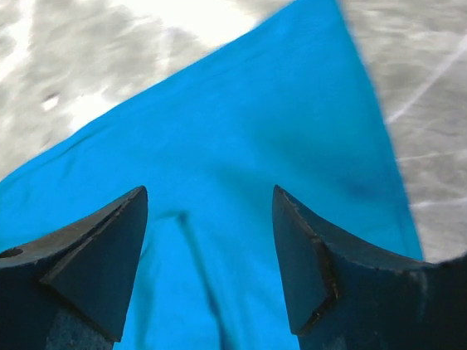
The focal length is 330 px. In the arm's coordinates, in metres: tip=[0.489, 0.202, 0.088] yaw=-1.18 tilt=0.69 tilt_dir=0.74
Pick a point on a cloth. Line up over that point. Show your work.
Cloth: at (278, 109)
Where the gripper would land: (241, 160)
Error right in the image: about 0.024 m
Error up in the image: about 0.034 m
Image right, in the arm's axes = (cos(yaw), sin(yaw)) = (cos(-1.18), sin(-1.18)) = (0.381, -0.925)
Image up, in the arm's axes = (-sin(yaw), cos(yaw)) = (0.925, 0.381)
Move = error right * image right + error up * image up = 0.024 * (0.381, -0.925) + 0.034 * (0.925, 0.381) = (0.041, -0.009) m
New position = tip + move = (0.489, 0.202) + (0.041, -0.009) = (0.530, 0.193) m
Distance to move = sqrt(0.041^2 + (-0.009)^2) = 0.042 m
Lined up before moving (within 0.02 m)? 0.042 >= 0.02, so no
